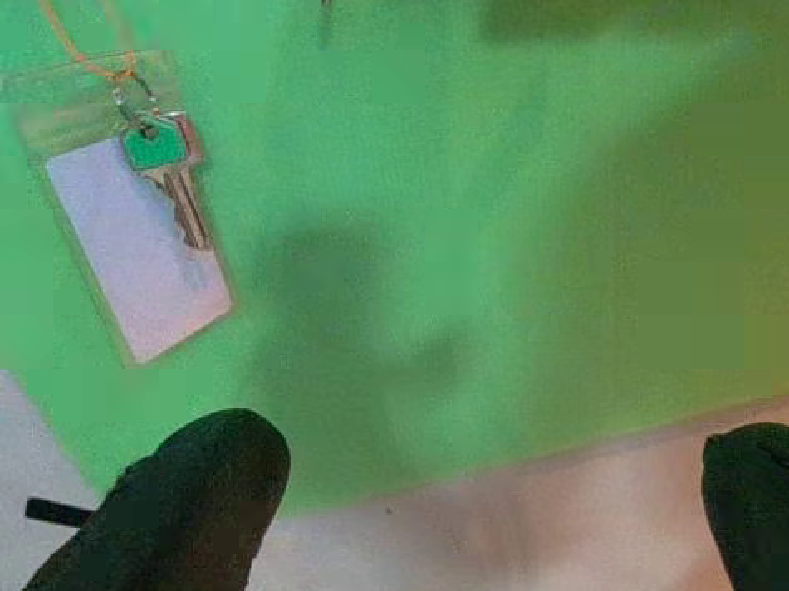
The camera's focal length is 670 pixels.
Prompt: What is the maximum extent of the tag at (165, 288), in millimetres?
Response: about 75 millimetres

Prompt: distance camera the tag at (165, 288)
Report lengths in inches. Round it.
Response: about 10 inches

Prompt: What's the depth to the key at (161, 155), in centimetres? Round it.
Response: about 23 centimetres

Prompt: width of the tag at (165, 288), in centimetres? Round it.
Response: about 3 centimetres

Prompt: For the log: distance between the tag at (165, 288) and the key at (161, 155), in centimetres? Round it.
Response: about 5 centimetres

